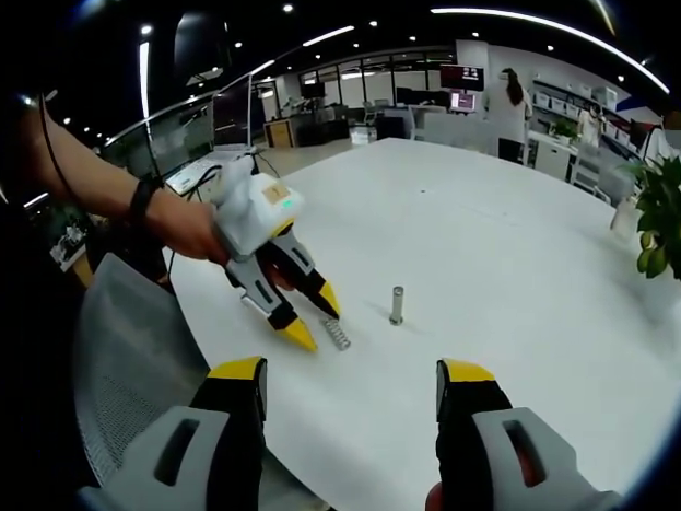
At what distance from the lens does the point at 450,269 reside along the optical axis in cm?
33.3

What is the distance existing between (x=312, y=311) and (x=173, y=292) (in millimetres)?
330

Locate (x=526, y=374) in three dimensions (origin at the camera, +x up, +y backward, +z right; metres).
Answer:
(-0.139, -0.178, 0.218)

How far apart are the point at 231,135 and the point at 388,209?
58.1 cm

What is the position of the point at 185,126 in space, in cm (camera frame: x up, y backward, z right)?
(328.2, -419.2, -393.4)

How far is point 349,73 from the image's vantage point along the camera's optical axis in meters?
4.59

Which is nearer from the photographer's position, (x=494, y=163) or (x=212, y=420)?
(x=212, y=420)

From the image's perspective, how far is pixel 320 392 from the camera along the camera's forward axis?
21.9cm

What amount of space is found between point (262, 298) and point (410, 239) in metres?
0.29

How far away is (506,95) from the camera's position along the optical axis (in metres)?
1.36

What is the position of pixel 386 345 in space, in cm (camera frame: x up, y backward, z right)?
(-10.5, -25.4, 5.4)

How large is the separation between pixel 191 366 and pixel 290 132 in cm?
535.0

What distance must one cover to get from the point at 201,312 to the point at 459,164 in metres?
0.89

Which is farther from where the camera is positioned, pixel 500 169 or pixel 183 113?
pixel 183 113

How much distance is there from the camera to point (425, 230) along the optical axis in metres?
0.42

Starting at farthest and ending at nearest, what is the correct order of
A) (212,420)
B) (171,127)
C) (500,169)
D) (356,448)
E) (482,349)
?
(171,127) > (500,169) > (482,349) > (356,448) > (212,420)

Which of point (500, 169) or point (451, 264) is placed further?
point (500, 169)

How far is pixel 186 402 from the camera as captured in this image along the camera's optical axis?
8.08 inches

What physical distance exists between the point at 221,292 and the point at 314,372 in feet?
0.75

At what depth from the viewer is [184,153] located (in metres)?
4.42

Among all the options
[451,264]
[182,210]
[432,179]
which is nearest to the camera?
[182,210]

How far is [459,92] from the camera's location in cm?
233.5

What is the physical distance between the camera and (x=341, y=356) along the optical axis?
0.825ft
